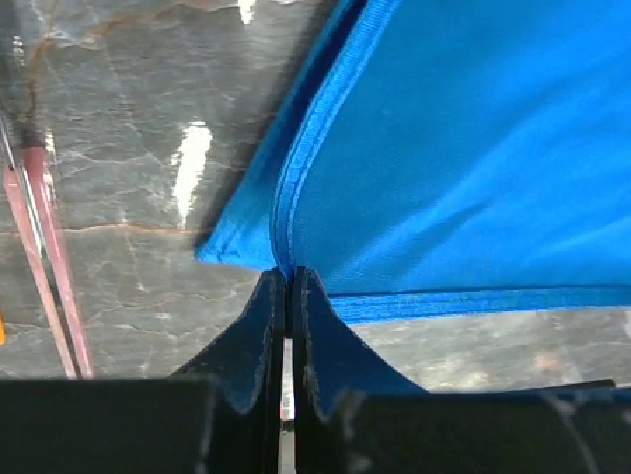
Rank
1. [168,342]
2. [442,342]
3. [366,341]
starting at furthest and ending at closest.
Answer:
1. [442,342]
2. [366,341]
3. [168,342]

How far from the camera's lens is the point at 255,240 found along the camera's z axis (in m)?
0.173

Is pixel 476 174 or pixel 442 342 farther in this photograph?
pixel 442 342

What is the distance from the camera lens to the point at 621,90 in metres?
0.166

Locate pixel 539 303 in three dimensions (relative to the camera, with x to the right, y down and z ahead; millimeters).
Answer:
(108, 32, 271)

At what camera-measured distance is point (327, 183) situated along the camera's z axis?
162mm

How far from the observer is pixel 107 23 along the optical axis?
4.14 inches

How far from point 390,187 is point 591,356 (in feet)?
1.001

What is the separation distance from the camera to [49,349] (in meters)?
0.200

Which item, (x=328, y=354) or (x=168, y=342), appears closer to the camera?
(x=328, y=354)

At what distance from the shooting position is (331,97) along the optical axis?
135mm

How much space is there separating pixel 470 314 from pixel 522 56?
0.458 feet

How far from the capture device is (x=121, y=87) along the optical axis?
118mm

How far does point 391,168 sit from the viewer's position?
6.52 inches

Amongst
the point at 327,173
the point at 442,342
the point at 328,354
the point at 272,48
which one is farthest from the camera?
the point at 442,342

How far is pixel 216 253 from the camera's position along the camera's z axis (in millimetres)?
175

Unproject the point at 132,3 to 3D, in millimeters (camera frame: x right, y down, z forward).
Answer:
(-36, -45, 103)

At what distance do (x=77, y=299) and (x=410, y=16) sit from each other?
134 mm

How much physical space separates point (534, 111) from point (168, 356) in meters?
0.167

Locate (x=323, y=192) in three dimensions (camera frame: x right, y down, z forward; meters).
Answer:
(0.002, -0.013, 0.165)

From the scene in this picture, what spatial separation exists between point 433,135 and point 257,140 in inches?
2.05

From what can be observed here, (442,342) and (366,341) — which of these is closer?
(366,341)

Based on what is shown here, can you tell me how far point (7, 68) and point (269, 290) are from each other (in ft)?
0.237
